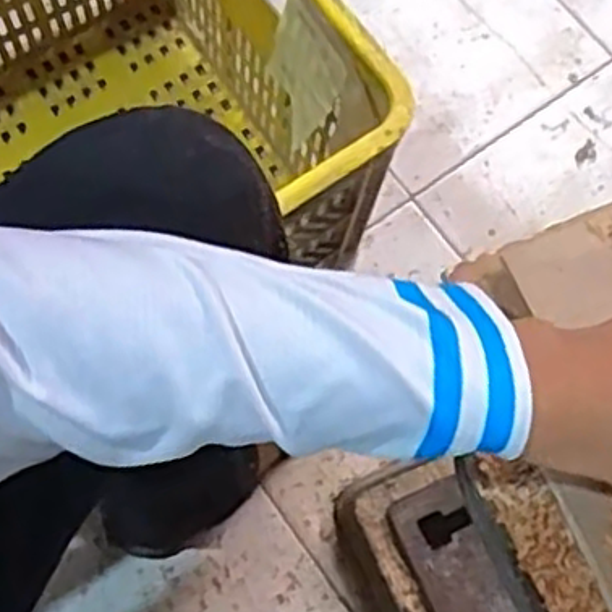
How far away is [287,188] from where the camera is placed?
638 mm

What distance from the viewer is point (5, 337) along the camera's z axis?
0.313m

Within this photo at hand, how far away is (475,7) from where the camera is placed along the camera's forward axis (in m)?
1.039

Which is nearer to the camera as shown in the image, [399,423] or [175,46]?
[399,423]

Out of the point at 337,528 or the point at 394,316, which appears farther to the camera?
the point at 337,528

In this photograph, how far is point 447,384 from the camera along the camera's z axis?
0.339 metres

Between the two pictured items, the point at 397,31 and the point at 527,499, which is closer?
the point at 527,499

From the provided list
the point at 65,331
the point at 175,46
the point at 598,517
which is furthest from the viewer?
the point at 175,46

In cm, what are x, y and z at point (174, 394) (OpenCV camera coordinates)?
(-4.6, 3.0, 32.7)

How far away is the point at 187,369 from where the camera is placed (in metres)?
0.325

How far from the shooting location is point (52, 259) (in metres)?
0.341

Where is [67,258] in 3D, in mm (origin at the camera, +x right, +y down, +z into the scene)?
(-88, -18, 343)

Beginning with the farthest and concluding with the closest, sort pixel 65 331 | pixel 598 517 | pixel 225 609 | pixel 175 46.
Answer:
pixel 175 46 > pixel 225 609 > pixel 598 517 > pixel 65 331

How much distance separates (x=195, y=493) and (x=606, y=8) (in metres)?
0.737

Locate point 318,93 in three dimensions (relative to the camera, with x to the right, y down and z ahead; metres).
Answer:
(0.010, -0.176, 0.766)

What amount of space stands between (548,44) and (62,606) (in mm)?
751

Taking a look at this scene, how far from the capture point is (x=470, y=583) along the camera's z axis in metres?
0.793

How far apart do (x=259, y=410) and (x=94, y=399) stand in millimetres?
58

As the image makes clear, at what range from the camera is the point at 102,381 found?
322mm

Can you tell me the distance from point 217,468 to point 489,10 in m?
0.651

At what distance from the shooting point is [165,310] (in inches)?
13.10

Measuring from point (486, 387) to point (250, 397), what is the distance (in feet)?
0.277

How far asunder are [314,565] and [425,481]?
0.123m
